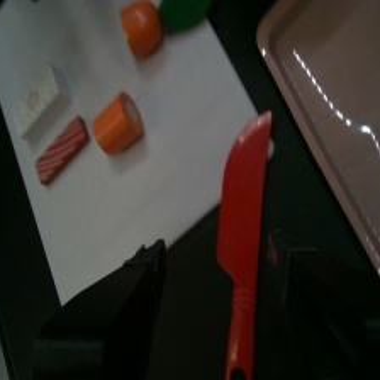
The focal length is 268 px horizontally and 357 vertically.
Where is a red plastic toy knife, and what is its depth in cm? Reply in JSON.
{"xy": [243, 238], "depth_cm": 24.7}
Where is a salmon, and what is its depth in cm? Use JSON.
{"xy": [62, 149], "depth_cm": 32.0}
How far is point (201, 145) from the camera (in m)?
0.274
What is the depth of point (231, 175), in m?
0.256
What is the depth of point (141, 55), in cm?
28.9
